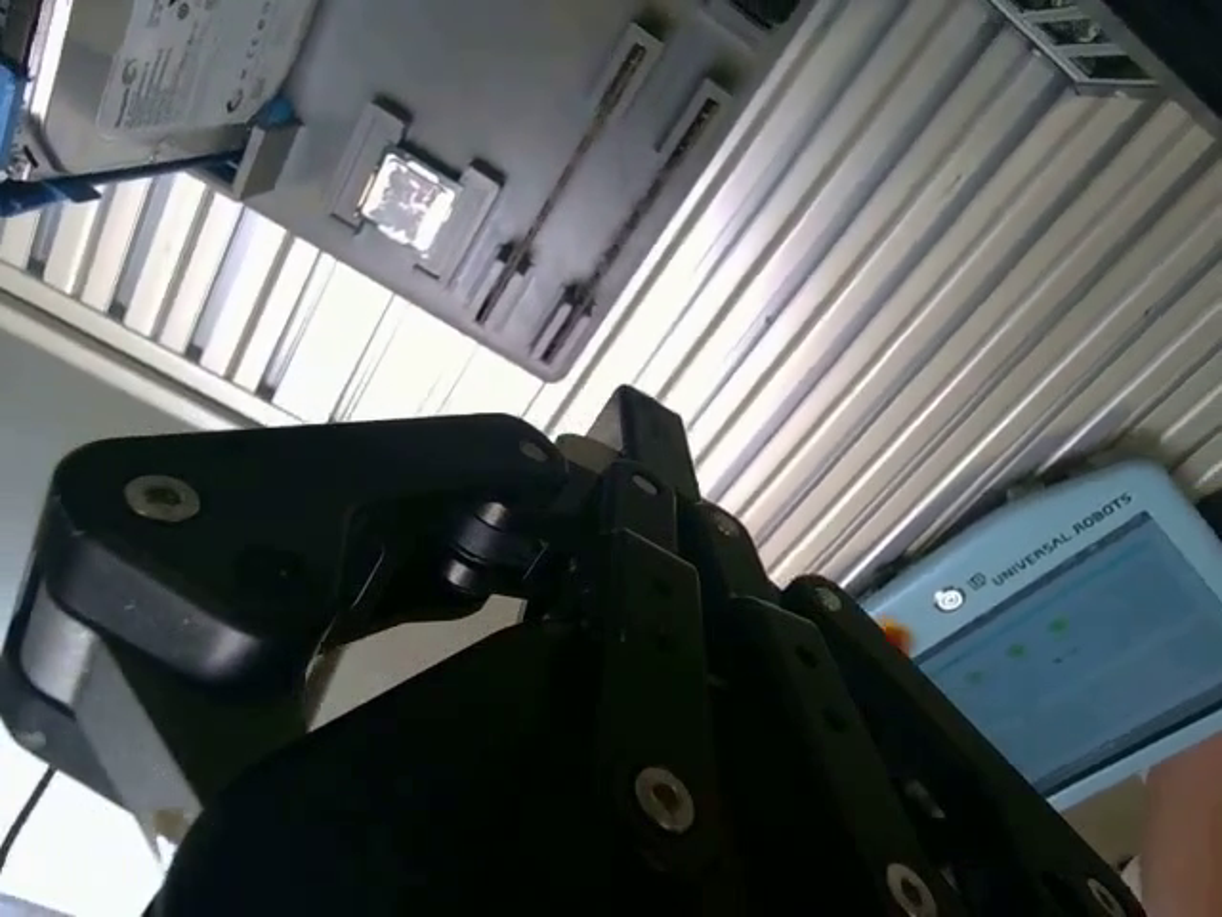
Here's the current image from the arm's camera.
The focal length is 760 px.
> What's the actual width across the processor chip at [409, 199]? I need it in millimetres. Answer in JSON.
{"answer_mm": 36}
